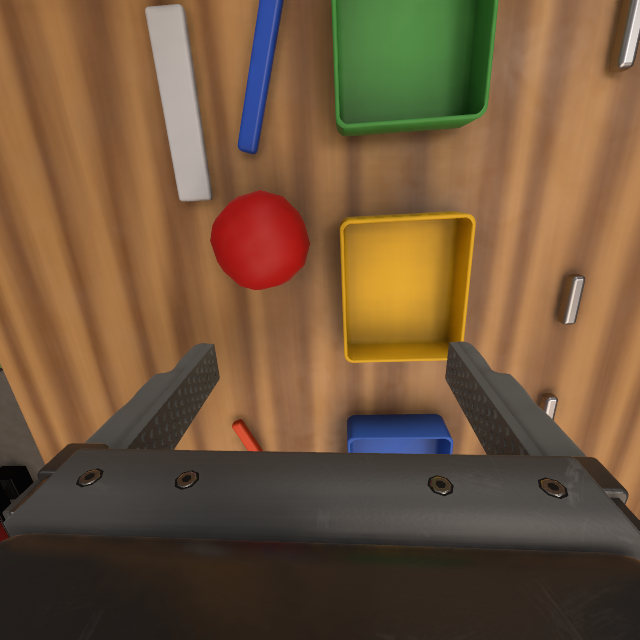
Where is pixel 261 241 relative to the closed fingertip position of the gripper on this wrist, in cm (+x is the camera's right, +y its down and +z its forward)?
(-4.4, -7.3, 6.3)

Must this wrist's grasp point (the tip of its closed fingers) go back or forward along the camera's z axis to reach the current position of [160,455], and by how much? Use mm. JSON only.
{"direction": "back", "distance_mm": 88}

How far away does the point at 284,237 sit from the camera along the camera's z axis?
9.07 inches

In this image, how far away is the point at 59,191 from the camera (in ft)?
0.953

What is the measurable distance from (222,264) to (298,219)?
0.212ft

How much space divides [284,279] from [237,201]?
0.206 ft

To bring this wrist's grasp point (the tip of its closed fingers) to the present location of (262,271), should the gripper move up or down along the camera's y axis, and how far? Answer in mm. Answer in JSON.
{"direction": "up", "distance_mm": 54}

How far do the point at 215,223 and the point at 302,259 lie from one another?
6.7 centimetres

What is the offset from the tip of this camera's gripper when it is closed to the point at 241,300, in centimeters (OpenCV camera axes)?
(-7.9, -3.8, 15.4)

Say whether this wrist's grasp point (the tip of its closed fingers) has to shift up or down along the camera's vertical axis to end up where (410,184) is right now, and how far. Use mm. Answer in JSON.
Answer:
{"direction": "up", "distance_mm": 130}

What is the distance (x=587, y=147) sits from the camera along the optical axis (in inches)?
10.12

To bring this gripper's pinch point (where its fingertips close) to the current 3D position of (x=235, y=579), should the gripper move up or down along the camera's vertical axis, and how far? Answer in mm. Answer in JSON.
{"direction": "down", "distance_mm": 18}

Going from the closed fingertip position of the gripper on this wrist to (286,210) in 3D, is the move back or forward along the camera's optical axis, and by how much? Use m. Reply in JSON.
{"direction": "forward", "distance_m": 0.074}

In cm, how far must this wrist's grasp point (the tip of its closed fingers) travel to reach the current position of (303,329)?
16.3

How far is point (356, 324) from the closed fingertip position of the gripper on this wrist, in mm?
156

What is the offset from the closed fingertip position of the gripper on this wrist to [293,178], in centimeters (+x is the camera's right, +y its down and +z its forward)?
(-2.6, -13.7, 11.4)

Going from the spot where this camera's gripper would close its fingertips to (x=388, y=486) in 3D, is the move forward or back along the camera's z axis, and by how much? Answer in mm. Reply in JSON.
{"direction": "back", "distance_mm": 98}

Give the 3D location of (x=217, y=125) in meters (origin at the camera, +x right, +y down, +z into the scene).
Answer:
(-0.081, -0.154, 0.266)

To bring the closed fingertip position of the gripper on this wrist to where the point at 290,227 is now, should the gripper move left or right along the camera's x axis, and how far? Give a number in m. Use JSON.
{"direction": "left", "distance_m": 0.025}

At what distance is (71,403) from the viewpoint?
37.1cm
